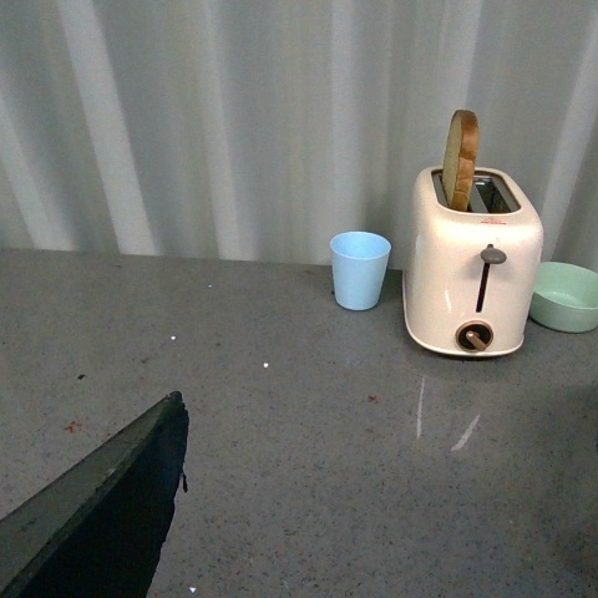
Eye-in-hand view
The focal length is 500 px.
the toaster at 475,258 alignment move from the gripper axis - 0.121 meters to the right, 0.139 meters down
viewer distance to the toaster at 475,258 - 0.499 meters
